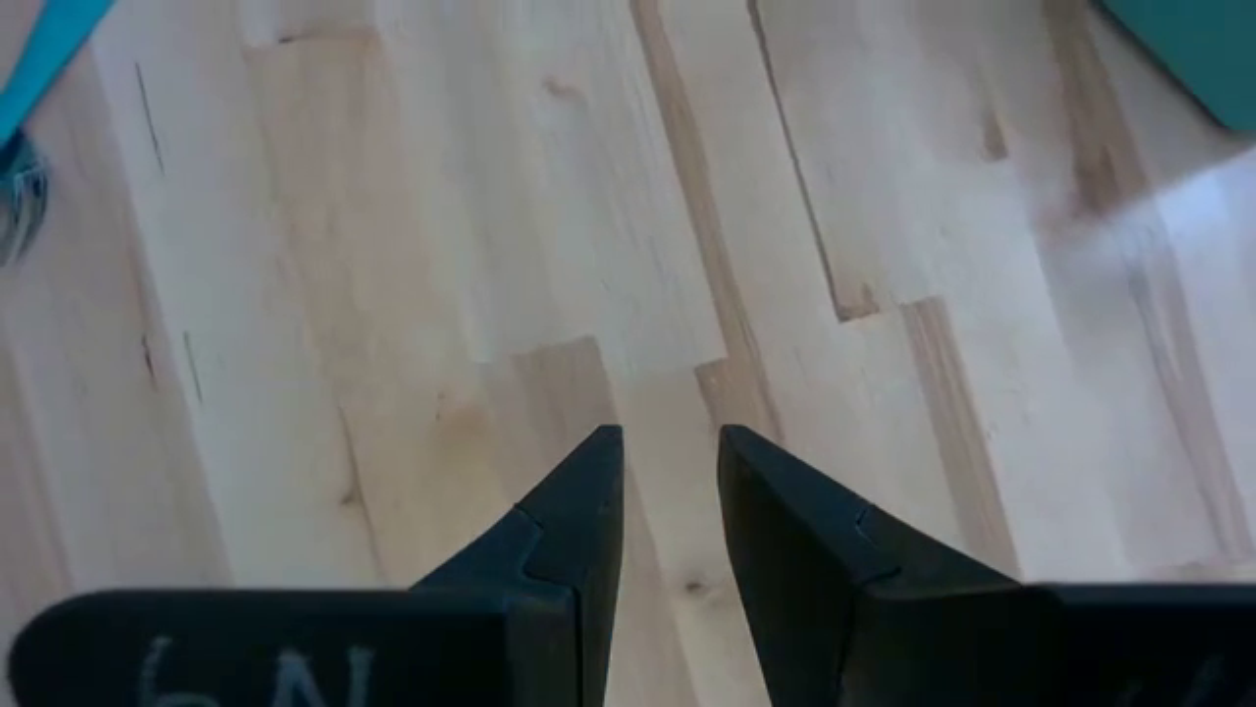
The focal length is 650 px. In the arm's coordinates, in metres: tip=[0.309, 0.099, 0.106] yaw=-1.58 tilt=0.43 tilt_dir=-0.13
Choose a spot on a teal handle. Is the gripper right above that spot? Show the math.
Teal handle: pixel (36, 77)
Where the gripper would land: (636, 429)
Offset right in the picture: about -0.192 m
Offset up in the picture: about 0.111 m
Picture right, in the arm's axes = (cos(yaw), sin(yaw)) = (cos(-1.58), sin(-1.58)) = (-0.009, -1.000)
Picture up, in the arm's axes = (-sin(yaw), cos(yaw)) = (1.000, -0.009)
Move = offset right * picture right + offset up * picture up = -0.192 * (-0.009, -1.000) + 0.111 * (1.000, -0.009) = (0.113, 0.191) m
Target = tip + move = (0.309, 0.099) + (0.113, 0.191) = (0.422, 0.290) m
Length of the move = sqrt(0.113^2 + 0.191^2) = 0.222 m
Lined up (within 0.02 m)? 0.222 >= 0.02, so no
